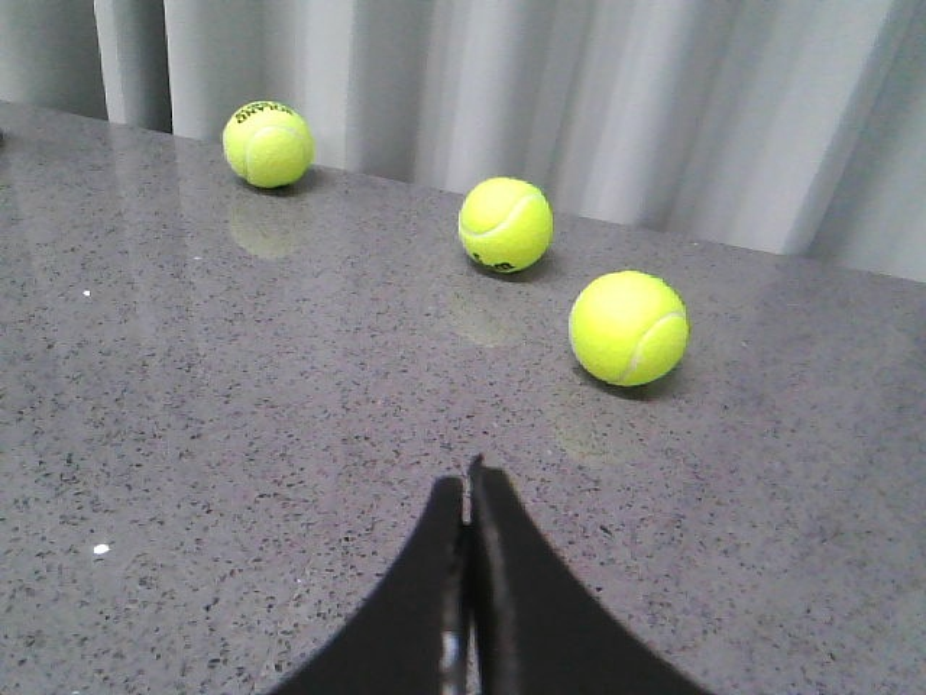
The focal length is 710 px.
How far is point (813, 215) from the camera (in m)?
0.62
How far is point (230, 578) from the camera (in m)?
0.28
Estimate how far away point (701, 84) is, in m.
0.59
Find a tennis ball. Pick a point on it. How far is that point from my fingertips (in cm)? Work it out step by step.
Where the fingertips would meet: at (476, 526), depth ≈ 11.7 cm
Tennis ball: at (628, 319), depth ≈ 39.0 cm
Forward = object depth − fingertip depth = 39.0 − 11.7 = 27.3 cm
Right of the fingertips ≈ 9.0 cm
Down from the fingertips ≈ -3.8 cm
Straight-line distance = √(forward² + right² + down²) = √(27.3² + 9.0² + (-3.8)²) = 29.0 cm
